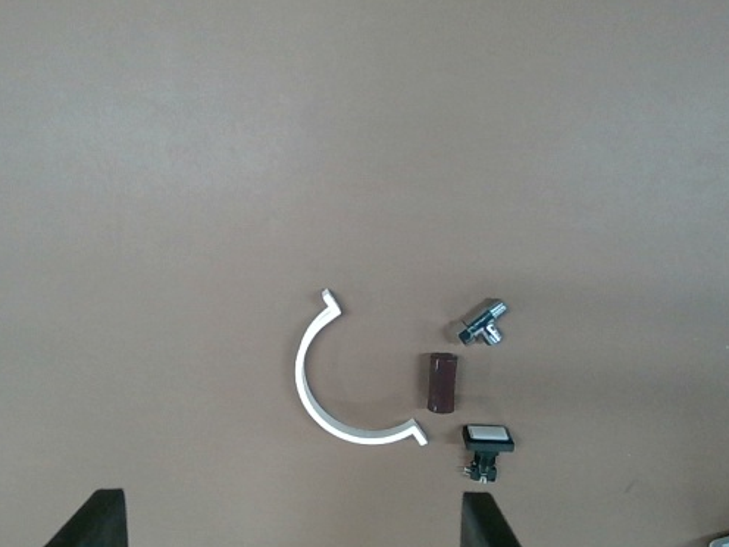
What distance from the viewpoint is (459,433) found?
639mm

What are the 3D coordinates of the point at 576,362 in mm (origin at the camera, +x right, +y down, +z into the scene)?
(231, 98, 631)

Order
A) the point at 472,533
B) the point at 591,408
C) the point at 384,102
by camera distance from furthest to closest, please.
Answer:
the point at 591,408, the point at 384,102, the point at 472,533

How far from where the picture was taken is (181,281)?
612 mm

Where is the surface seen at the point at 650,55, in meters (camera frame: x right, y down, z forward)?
(0.283, -0.216, 0.594)

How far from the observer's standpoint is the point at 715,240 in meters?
0.618

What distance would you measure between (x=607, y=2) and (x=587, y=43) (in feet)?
0.136

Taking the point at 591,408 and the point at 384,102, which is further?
the point at 591,408

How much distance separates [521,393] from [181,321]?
15.13 inches

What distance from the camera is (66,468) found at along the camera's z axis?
2.087 ft

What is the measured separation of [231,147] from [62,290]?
247mm

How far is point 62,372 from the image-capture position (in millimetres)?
622

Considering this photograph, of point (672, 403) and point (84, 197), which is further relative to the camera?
point (672, 403)

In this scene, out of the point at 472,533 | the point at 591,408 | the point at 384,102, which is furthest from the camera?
the point at 591,408

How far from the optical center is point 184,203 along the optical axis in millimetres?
602

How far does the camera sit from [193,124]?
23.33 inches

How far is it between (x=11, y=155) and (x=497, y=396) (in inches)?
23.19

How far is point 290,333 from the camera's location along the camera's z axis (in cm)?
62.1

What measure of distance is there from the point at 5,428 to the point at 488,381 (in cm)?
56.1

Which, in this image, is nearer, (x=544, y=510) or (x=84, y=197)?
(x=84, y=197)

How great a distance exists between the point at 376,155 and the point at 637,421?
411 millimetres

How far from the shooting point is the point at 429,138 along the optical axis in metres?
0.600

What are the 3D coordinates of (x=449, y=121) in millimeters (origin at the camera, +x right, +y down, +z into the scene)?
(85, -154, 598)
